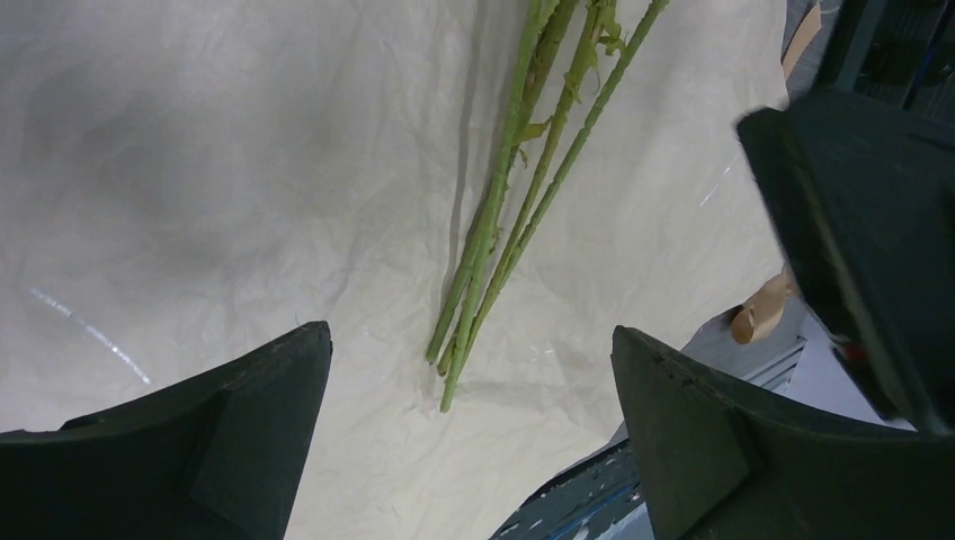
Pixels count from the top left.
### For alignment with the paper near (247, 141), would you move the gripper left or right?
left

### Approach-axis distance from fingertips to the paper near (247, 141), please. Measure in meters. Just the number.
0.049

